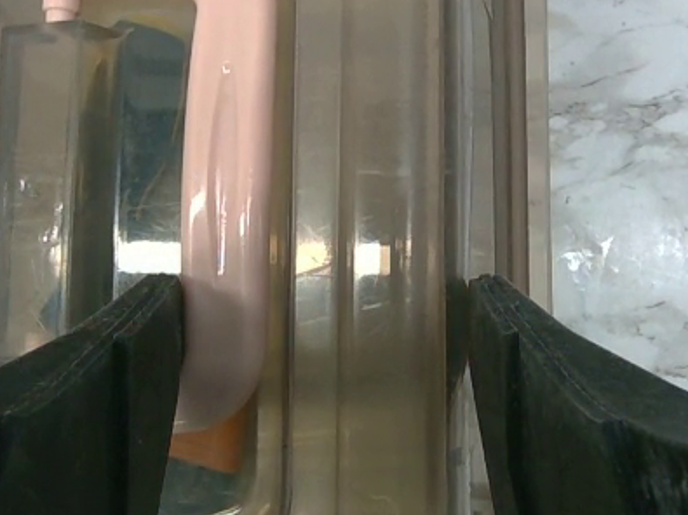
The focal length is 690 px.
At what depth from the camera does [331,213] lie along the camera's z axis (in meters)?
0.147

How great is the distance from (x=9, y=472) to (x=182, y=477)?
0.085m

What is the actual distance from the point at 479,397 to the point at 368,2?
0.089m

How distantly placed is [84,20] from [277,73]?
0.054 meters

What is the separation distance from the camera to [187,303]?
14.8 cm

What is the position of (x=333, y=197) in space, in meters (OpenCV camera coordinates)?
(-0.002, -0.013, 0.147)

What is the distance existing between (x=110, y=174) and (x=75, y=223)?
0.047ft

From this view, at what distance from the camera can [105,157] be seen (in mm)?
164

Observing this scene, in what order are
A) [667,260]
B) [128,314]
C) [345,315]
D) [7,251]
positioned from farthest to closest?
[667,260] > [7,251] > [345,315] > [128,314]

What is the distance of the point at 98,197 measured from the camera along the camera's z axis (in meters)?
0.164

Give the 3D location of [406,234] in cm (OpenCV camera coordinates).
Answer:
(1.4, -0.5, 14.9)

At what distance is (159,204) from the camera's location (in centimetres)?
15.9

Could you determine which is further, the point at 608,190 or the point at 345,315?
the point at 608,190

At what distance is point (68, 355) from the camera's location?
9.9 centimetres

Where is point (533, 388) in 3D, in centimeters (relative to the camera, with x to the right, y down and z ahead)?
(2.7, 1.8, 9.7)

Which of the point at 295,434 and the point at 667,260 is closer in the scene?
the point at 295,434

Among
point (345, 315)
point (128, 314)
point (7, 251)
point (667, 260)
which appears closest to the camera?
point (128, 314)

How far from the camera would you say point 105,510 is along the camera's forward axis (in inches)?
3.99

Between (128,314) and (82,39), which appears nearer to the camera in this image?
(128,314)

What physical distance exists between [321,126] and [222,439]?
0.236ft

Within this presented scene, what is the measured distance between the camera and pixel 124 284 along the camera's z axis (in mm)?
161

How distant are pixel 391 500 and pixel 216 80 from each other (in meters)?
0.098

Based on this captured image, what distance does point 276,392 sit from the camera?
15.2 centimetres
